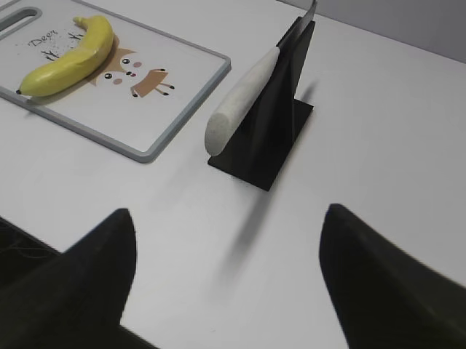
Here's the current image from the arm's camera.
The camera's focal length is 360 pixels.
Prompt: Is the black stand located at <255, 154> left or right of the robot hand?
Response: Right.

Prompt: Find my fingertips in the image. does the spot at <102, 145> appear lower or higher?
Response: Higher.

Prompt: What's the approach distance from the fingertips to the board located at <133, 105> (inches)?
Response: 13.5 inches.

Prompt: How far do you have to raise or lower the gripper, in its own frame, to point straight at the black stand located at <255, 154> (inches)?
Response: Down 3.2 inches.

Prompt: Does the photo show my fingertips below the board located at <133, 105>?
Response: Yes.

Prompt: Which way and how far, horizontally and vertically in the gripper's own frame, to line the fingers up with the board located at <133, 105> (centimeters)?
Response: Left 11.6 centimeters and down 4.9 centimeters.

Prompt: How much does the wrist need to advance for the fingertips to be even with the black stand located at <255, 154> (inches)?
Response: 10.2 inches.

